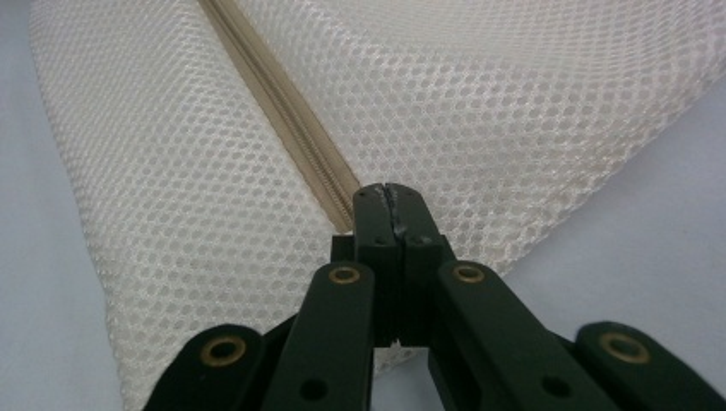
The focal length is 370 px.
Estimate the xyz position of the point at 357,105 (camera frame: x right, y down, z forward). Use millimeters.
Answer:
(-1, -33, 120)

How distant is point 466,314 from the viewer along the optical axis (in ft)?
0.196

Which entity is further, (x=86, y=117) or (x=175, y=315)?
(x=86, y=117)

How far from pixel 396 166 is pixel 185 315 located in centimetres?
7.1

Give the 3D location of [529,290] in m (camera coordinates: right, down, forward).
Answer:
(0.046, 0.023, 0.102)

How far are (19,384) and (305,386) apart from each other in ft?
0.420

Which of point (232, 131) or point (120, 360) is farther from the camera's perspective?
point (232, 131)

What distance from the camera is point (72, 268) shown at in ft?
0.446

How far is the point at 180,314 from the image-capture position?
0.324 ft

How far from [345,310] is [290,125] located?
0.274 ft

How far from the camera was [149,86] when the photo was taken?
0.146m

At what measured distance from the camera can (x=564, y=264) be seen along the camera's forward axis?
0.105 m

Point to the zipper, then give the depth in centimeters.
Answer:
[283, 103], 13.4 centimeters

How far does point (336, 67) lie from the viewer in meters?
0.127

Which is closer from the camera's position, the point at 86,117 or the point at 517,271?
the point at 517,271

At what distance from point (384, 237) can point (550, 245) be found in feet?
0.161

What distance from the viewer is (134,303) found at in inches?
3.98

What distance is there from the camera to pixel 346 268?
72 mm
